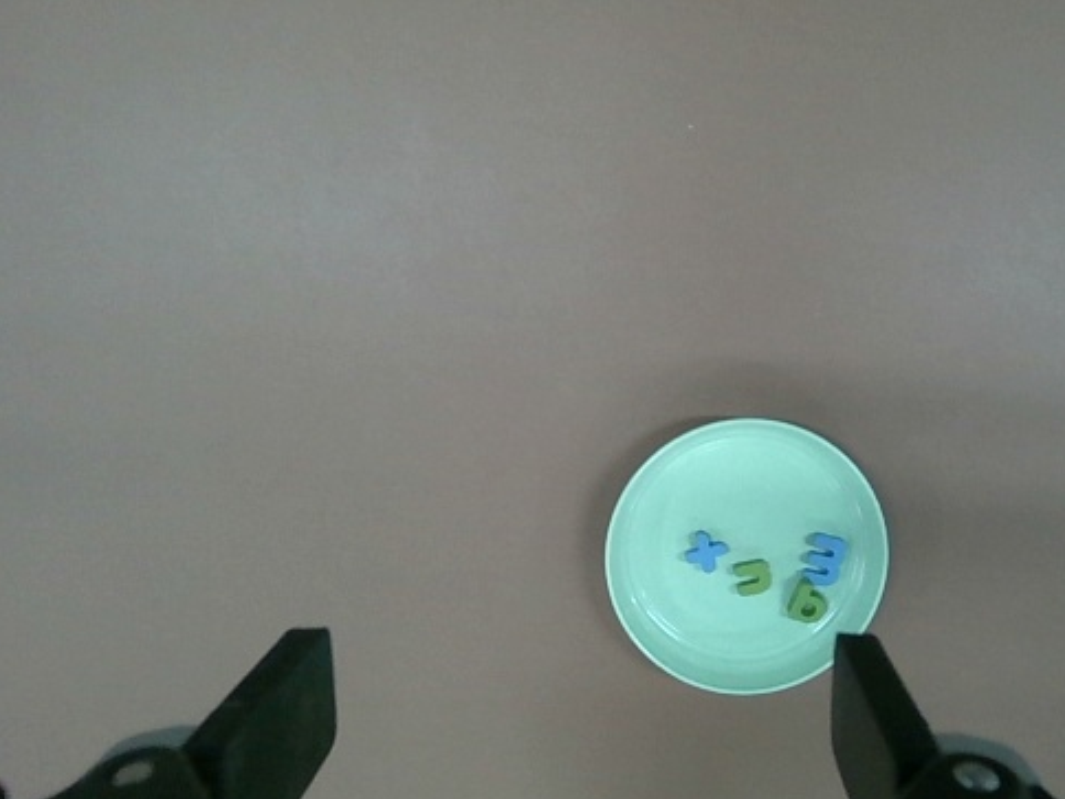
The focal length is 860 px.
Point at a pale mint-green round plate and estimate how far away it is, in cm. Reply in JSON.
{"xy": [753, 483], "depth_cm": 61.8}
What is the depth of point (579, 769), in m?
0.637
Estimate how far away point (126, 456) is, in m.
0.606
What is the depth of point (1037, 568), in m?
0.635
